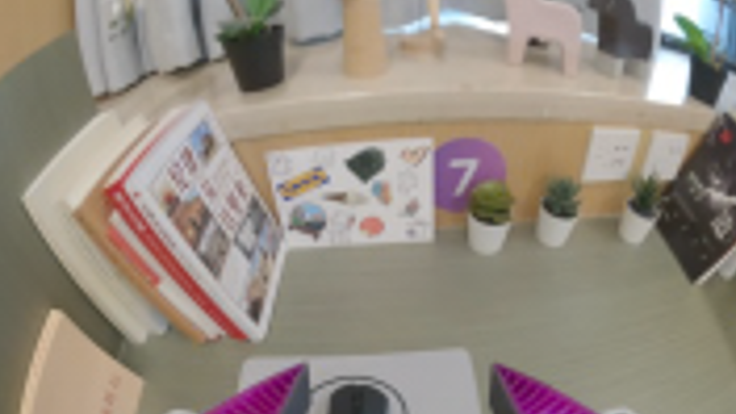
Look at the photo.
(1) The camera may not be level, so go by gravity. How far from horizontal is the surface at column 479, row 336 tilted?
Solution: 0 degrees
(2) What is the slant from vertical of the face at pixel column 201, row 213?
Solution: 13 degrees
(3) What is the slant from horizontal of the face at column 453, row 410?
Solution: 1 degree
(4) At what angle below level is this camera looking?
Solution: 39 degrees
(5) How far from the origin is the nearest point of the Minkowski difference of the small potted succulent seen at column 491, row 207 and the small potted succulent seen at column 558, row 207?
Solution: 1.8 inches
